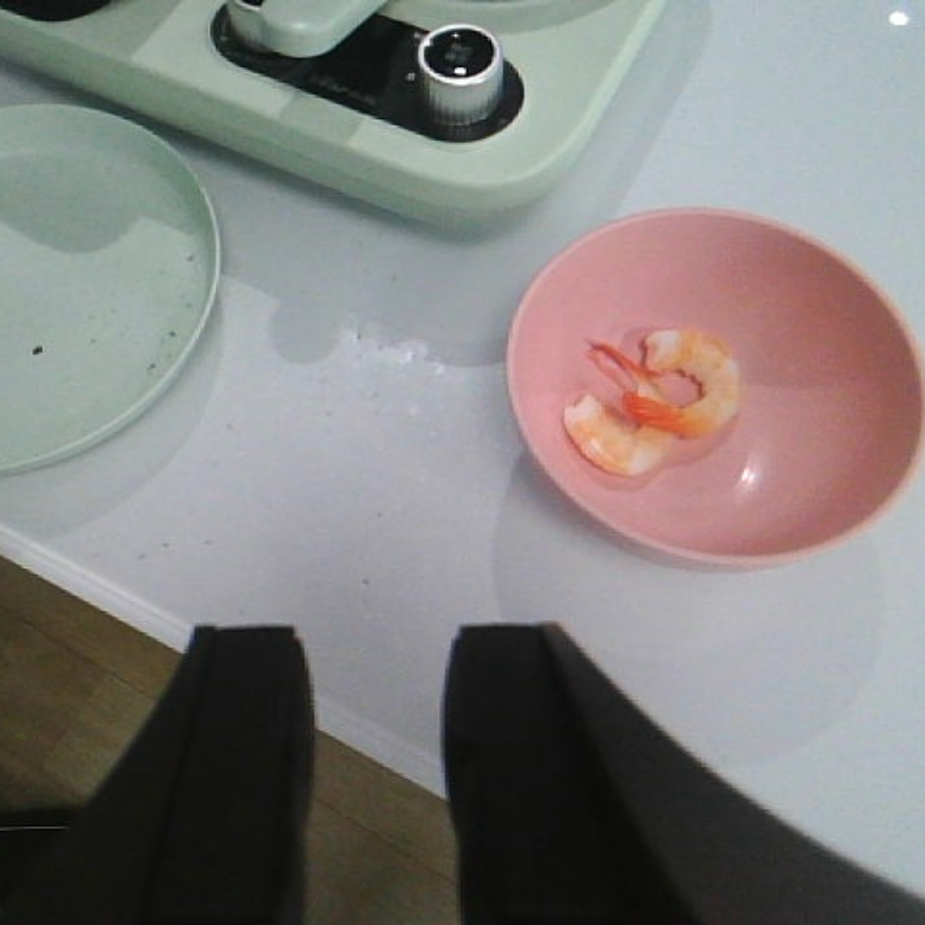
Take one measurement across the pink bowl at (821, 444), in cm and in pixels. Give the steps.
Real span ≈ 13.0 cm
Edge pixels: (558, 254), (874, 517)
Apparent span = √((874 − 558)² + (517 − 254)²) = 411 px
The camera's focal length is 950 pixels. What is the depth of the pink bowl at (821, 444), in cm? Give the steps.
Depth = focal length × real span / apparent span = 950 × 13.0 / 411 = 30.0 cm
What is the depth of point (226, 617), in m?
0.343
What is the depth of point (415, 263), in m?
0.410
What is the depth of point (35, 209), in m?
0.427
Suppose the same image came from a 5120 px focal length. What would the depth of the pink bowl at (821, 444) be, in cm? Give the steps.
Depth = focal length × real span / apparent span = 5120 × 13.0 / 411 = 161.9 cm
